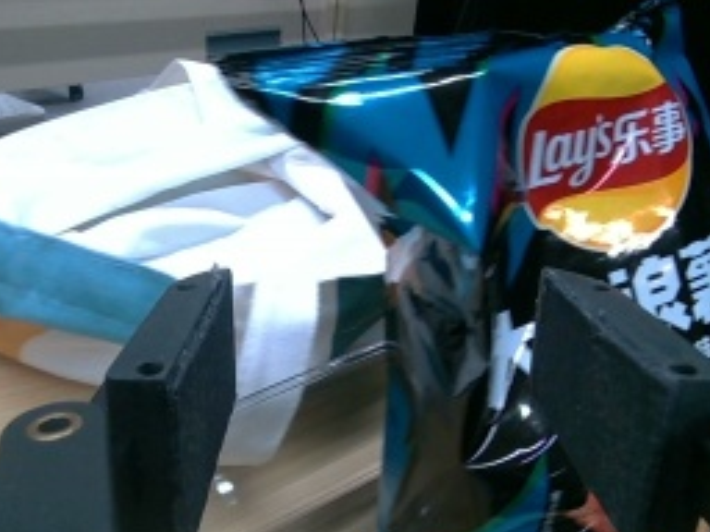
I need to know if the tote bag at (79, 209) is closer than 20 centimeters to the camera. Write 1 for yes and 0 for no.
0
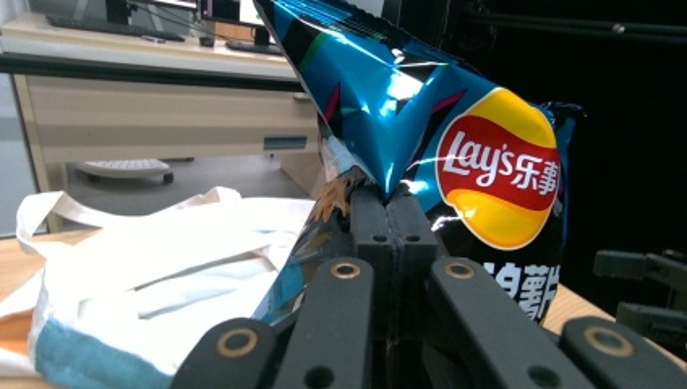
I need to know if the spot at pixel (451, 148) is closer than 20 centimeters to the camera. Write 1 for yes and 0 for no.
1
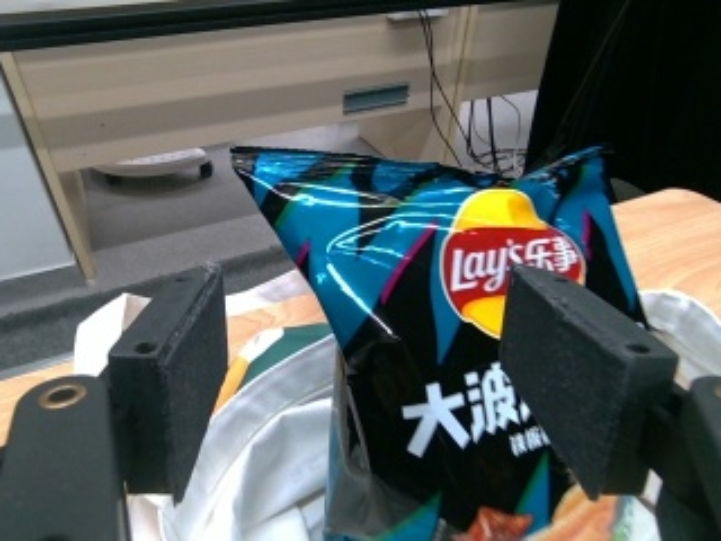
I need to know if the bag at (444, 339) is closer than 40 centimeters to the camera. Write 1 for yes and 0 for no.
1
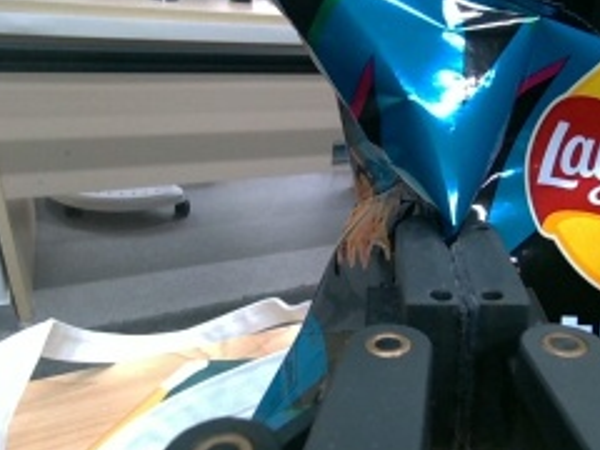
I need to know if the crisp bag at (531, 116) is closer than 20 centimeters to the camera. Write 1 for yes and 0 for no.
1
